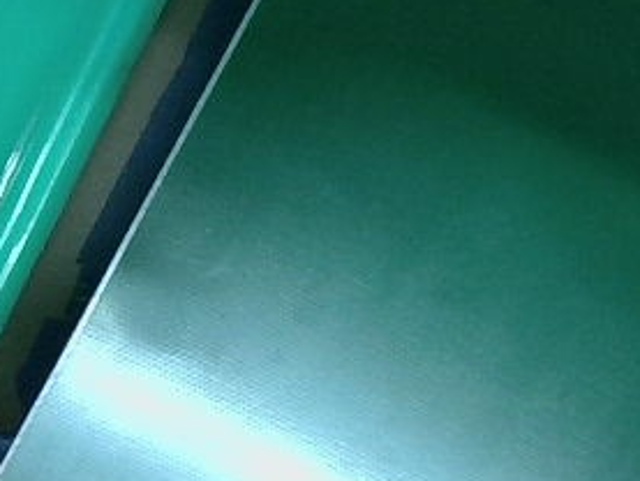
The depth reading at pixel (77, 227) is 269 millimeters.
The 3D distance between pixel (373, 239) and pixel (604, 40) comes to 53 millimeters.
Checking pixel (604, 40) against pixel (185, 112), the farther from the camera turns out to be pixel (185, 112).
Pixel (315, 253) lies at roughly 195 millimeters from the camera.
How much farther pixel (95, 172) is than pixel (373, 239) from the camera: 73 millimeters.
